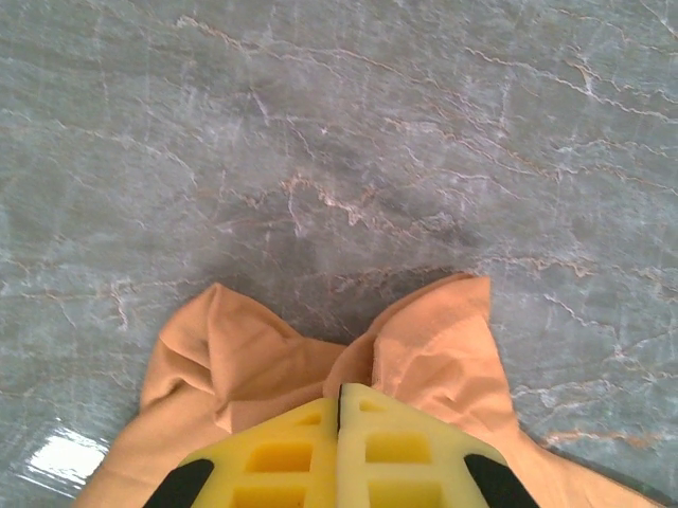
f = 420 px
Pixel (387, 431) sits 6.5cm from the camera.
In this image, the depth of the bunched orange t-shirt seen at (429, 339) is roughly 18.8cm.
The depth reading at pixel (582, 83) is 20.6cm.
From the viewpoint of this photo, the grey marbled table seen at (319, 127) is 18.6cm away.
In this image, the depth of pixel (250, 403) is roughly 17.1cm.
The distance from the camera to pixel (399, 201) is 19.5cm.
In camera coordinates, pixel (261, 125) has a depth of 18.2cm.
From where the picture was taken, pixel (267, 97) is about 18.1cm away.
